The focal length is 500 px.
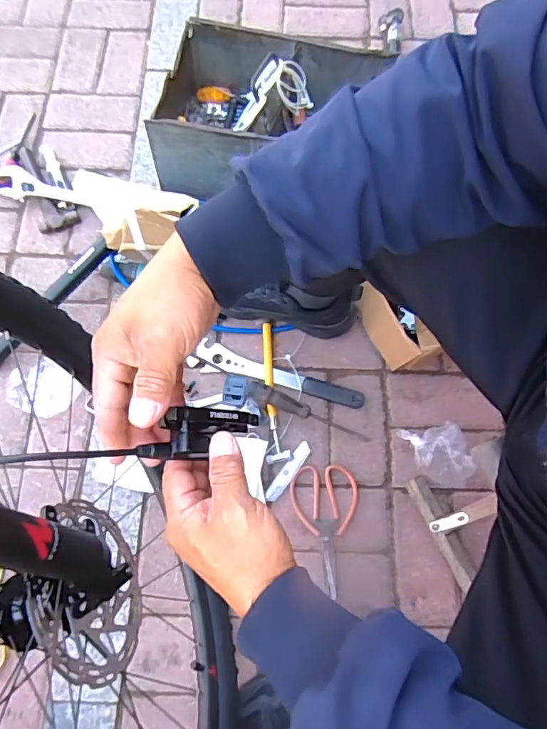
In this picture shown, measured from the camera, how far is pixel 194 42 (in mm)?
935

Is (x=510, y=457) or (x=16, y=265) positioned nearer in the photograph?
(x=510, y=457)

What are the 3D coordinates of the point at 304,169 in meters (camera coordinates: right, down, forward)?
(0.020, -0.128, 0.327)

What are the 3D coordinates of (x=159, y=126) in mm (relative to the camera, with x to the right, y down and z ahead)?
(-187, -390, 816)

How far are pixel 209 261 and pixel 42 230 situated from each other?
0.75 metres

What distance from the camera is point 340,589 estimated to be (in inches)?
29.61

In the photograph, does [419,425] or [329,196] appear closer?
[329,196]

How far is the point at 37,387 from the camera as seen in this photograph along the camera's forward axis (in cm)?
82.8

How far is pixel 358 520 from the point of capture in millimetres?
797

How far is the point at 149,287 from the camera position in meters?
0.33

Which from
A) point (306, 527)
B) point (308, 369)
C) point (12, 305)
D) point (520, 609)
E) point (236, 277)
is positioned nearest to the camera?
point (236, 277)

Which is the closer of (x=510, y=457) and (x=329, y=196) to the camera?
(x=329, y=196)

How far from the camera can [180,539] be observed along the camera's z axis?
345 mm

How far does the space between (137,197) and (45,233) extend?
0.981 ft

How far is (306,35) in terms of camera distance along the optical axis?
3.737ft

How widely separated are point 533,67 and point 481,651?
426 mm

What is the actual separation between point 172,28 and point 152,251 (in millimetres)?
669

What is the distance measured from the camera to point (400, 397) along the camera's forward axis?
2.826 ft

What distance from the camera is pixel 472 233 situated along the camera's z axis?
0.38m

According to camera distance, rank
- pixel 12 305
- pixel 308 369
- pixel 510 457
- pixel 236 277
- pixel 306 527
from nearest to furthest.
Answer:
1. pixel 236 277
2. pixel 510 457
3. pixel 12 305
4. pixel 306 527
5. pixel 308 369

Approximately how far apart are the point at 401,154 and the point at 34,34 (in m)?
1.17

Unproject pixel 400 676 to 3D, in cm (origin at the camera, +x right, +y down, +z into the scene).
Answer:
(7.0, 17.2, 27.5)

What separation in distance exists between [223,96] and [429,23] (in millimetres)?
521
